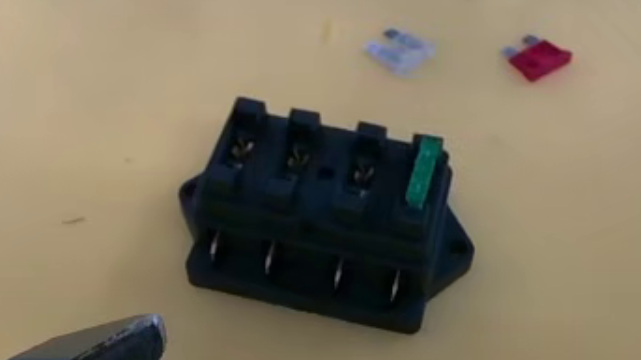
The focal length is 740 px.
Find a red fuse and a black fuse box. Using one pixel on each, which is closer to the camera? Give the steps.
Red fuse: pixel (539, 58), depth ≈ 25.4 cm
Black fuse box: pixel (311, 217), depth ≈ 17.5 cm
Compare the depths: 17.5 < 25.4
Closer: black fuse box
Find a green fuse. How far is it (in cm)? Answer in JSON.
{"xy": [430, 144], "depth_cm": 17.9}
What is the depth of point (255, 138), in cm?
18.8
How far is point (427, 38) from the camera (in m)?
0.261
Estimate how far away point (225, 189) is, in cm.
17.6
